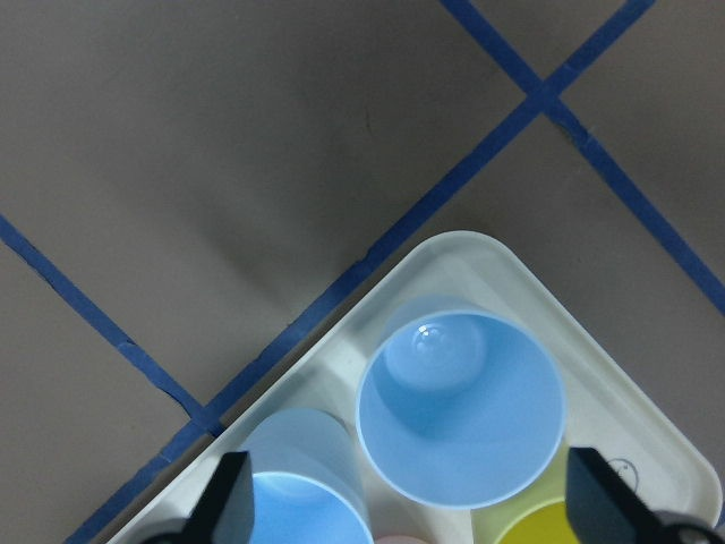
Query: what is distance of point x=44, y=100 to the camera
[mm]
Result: 254 millimetres
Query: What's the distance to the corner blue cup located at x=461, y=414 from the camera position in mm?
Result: 248 millimetres
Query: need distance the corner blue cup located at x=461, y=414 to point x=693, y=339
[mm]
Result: 132 millimetres
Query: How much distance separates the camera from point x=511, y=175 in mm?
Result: 260 millimetres
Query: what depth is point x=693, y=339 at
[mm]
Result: 273 millimetres
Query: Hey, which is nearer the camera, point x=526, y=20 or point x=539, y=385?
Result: point x=539, y=385
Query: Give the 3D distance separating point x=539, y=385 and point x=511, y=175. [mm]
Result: 109 millimetres
